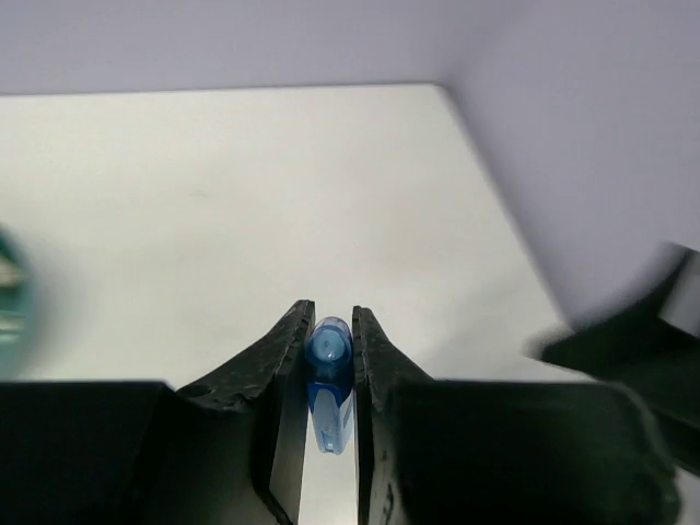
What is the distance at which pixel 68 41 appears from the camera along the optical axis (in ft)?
1.379

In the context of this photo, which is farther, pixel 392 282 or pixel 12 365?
pixel 392 282

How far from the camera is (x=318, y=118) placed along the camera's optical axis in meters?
0.648

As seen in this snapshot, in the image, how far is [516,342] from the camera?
68.5 cm

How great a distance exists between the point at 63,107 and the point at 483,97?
2.206ft

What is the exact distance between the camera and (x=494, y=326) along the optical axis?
67.3cm

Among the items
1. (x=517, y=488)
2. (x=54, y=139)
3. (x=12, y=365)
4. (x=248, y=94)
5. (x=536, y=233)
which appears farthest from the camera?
(x=536, y=233)

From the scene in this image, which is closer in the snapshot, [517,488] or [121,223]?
[517,488]

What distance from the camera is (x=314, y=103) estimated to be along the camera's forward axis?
2.146 feet

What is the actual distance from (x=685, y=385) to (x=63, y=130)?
573mm

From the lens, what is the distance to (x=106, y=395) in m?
0.033

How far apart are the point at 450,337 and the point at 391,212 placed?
0.667 ft

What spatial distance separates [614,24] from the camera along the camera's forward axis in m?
0.616

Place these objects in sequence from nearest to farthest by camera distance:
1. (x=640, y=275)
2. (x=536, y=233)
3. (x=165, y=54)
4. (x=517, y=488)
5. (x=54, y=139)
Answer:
(x=517, y=488)
(x=54, y=139)
(x=165, y=54)
(x=640, y=275)
(x=536, y=233)

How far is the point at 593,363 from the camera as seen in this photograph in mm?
262

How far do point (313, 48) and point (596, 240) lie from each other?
54.5 centimetres

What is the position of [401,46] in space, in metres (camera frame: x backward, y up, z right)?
(-0.688, 0.355, 0.084)

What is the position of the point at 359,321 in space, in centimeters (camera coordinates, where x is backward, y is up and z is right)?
(-12.5, -1.6, 0.3)

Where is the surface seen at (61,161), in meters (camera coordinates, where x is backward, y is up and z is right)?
(-0.443, 0.110, -0.301)

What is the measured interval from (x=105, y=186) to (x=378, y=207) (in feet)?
1.170

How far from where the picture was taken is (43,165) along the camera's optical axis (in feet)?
1.419

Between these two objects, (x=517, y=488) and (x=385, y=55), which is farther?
(x=385, y=55)

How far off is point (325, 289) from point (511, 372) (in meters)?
0.328
